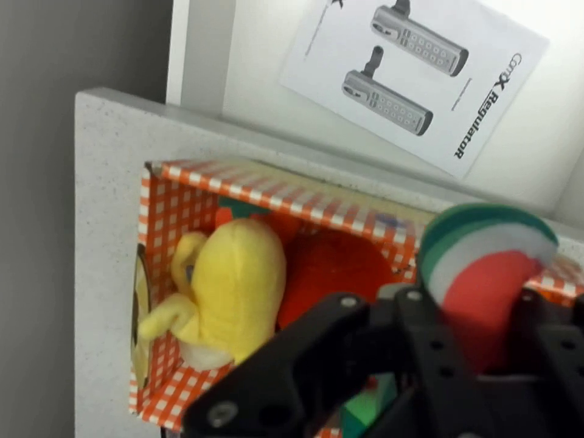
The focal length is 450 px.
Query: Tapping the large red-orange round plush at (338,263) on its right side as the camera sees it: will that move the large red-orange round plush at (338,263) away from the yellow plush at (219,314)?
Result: no
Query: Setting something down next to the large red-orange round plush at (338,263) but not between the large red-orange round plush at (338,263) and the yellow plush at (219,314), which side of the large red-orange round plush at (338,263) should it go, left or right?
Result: right
